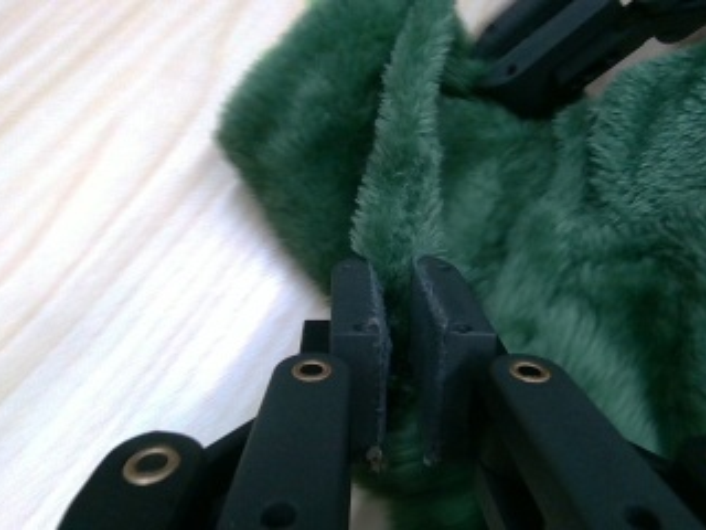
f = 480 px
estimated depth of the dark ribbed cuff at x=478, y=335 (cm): No dark ribbed cuff visible.
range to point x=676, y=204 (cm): 10.2
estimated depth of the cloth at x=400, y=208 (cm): 9.7
